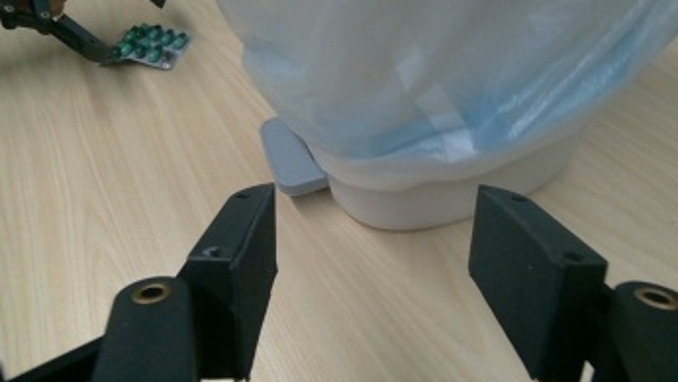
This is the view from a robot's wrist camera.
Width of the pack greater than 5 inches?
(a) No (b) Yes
a
